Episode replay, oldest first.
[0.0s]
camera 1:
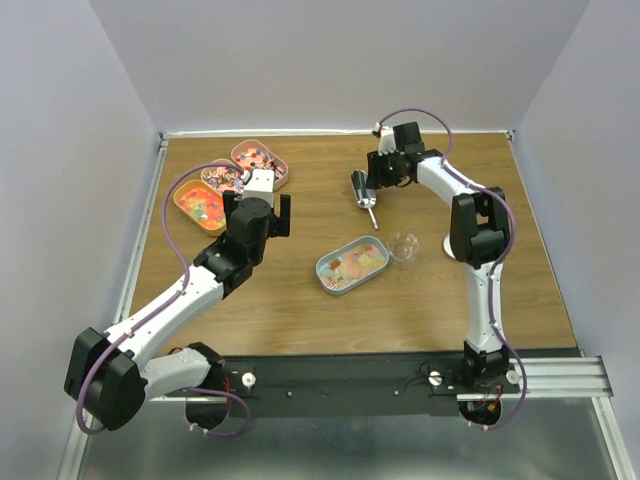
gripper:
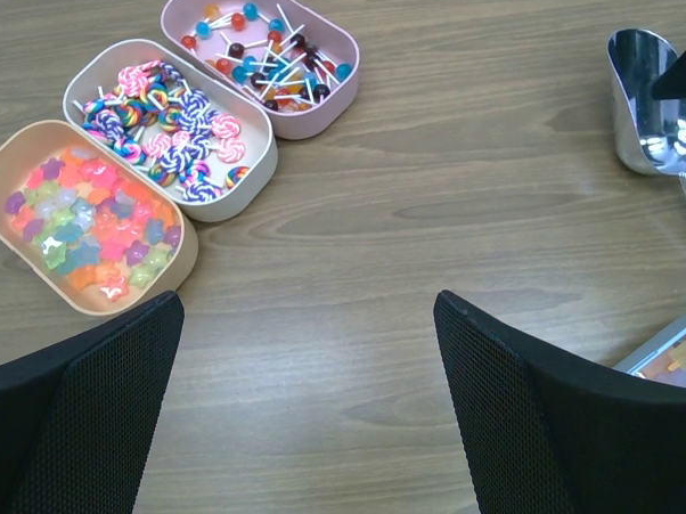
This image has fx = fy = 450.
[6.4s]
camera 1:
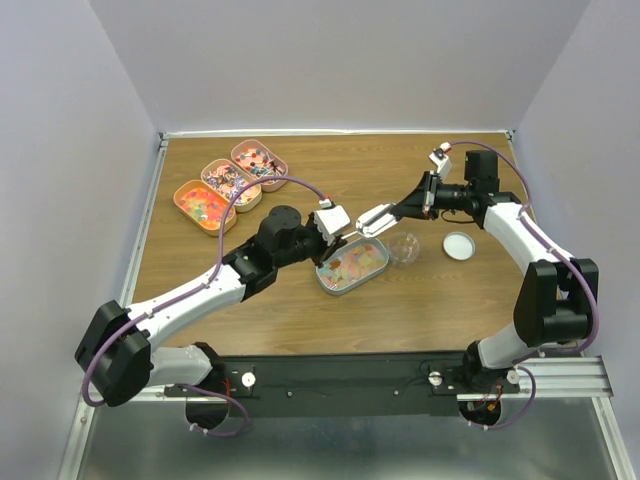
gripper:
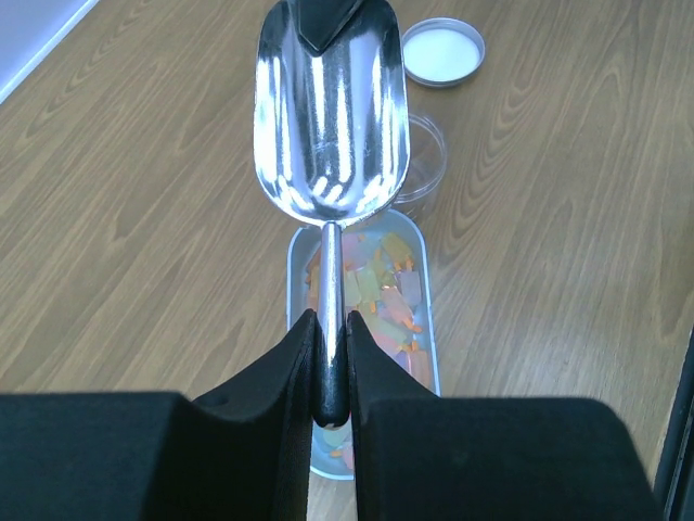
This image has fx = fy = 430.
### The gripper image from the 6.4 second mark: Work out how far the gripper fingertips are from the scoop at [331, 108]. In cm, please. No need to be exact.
9

